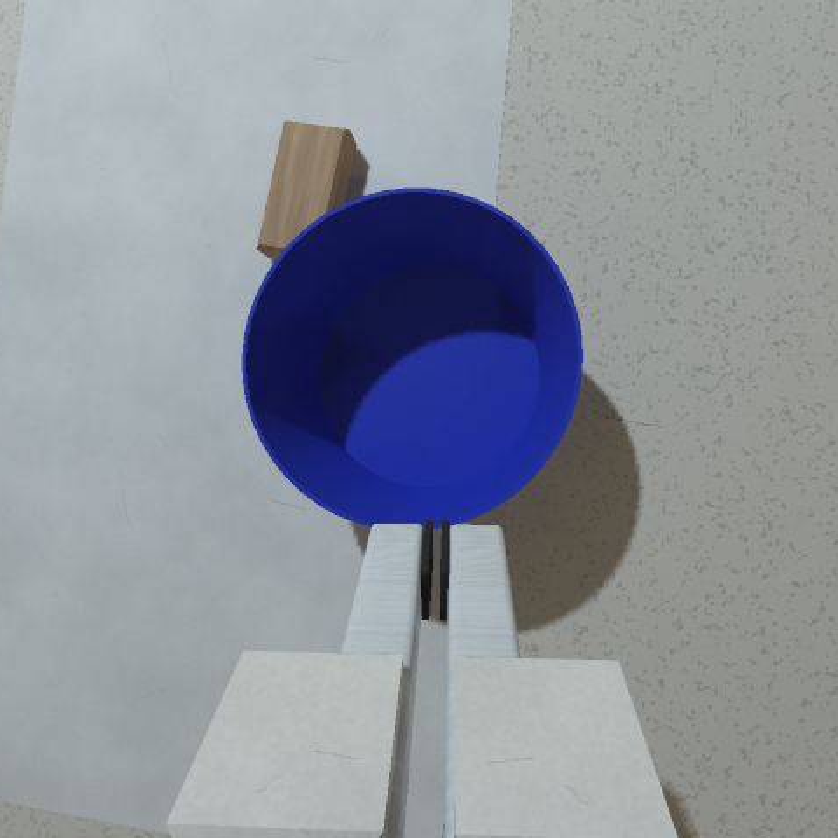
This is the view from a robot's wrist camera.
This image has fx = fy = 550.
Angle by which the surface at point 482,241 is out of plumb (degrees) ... 10
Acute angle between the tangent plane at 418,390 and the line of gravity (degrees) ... 90
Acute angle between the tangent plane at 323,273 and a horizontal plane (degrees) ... 80
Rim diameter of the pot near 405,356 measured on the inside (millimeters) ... 99
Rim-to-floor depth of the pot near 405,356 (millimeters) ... 44
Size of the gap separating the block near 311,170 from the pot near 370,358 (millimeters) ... 13
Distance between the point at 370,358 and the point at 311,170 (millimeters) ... 73
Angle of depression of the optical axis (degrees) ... 81
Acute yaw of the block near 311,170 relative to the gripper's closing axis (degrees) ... 79
